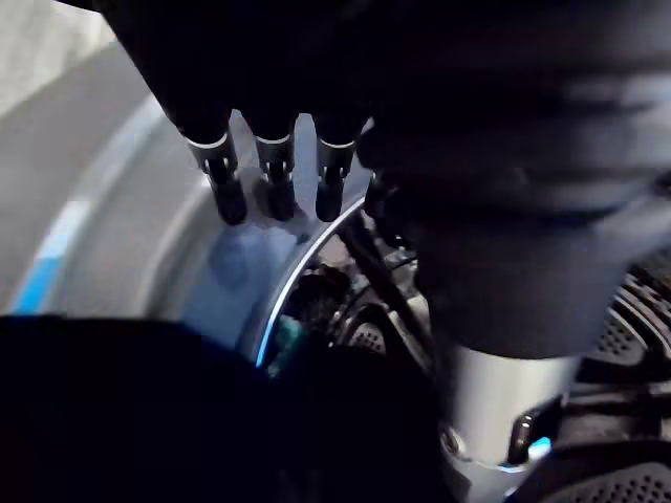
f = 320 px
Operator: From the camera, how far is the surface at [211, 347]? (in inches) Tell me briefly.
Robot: In this image, the depth of the surface at [211, 347] is roughly 5.9 inches.
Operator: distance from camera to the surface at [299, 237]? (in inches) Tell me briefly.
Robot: The range from the camera to the surface at [299, 237] is 6.6 inches.
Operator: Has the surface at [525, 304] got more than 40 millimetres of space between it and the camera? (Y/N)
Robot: Y
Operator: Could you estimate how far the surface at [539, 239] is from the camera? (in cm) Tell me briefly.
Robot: The estimated depth of the surface at [539, 239] from the camera is 6.3 centimetres.
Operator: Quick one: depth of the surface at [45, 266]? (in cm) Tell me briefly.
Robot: The z-distance from the camera to the surface at [45, 266] is 13.5 centimetres.
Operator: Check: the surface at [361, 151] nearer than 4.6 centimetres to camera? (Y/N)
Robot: N
